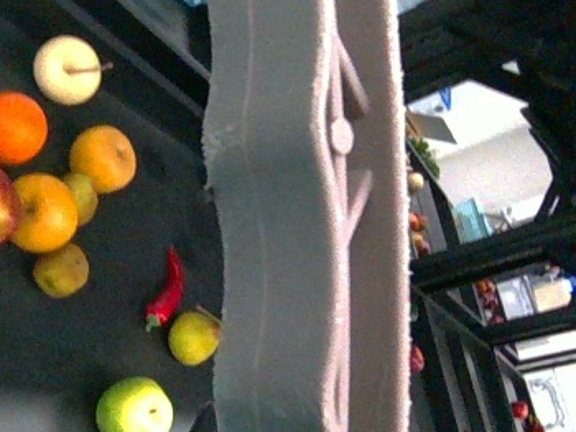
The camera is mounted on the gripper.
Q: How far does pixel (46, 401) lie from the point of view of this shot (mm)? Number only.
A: 626
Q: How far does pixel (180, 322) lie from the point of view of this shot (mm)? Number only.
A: 864
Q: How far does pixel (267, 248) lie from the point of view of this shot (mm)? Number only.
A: 64
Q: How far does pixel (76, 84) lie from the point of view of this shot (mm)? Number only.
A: 793
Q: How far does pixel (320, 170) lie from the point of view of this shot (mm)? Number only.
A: 62
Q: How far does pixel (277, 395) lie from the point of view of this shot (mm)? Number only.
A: 59
